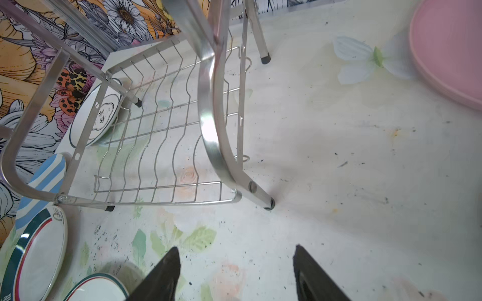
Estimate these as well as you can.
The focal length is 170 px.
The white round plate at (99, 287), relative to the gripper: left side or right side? left
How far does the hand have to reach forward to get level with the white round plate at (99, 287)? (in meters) 0.087
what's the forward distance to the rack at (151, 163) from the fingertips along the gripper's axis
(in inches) 8.8
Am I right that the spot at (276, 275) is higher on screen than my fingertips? no
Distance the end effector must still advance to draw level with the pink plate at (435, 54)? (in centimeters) 15.5
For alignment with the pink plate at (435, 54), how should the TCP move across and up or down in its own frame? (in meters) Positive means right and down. 0.226, -0.101
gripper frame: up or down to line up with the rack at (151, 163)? down
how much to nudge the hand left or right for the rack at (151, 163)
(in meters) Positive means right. -0.158
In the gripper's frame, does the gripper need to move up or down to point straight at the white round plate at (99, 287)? down
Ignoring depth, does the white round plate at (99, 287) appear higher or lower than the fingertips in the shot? lower
